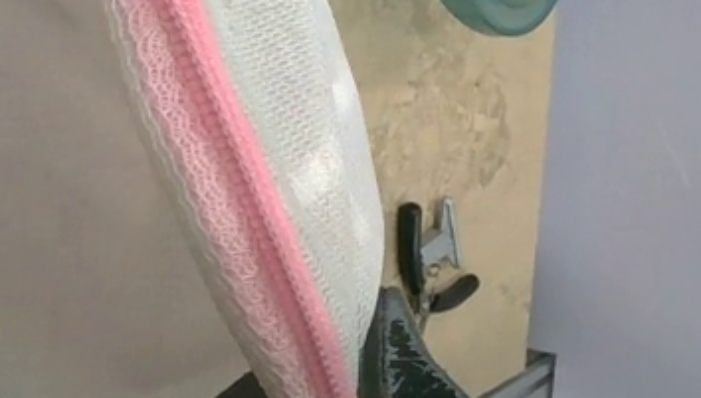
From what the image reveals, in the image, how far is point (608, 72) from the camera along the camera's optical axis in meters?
0.70

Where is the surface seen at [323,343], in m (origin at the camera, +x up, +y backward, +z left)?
(-0.016, -0.095, 0.003)

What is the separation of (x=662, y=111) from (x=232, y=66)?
25.41 inches

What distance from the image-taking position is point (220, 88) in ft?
0.28

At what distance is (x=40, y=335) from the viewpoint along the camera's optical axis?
199 mm

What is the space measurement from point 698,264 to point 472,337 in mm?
199

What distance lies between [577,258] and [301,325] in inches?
26.15

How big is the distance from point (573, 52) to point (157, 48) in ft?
2.20

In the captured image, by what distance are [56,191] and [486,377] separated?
511 millimetres

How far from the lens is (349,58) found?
45.8 centimetres

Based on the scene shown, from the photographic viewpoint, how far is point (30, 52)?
195 millimetres

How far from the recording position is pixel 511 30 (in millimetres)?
423

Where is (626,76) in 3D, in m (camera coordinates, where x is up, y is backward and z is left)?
(0.102, -0.688, -0.229)

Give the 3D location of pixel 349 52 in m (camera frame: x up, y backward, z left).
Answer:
(0.079, -0.458, 0.000)

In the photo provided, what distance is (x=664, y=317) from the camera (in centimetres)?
68.8

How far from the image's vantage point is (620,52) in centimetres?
68.9

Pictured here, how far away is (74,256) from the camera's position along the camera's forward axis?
195 millimetres
